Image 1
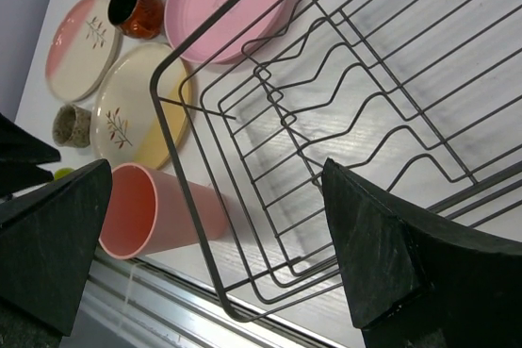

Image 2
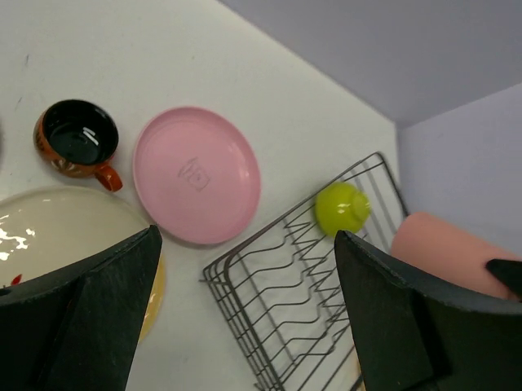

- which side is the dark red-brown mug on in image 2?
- Left
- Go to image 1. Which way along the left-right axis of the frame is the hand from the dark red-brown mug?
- Right
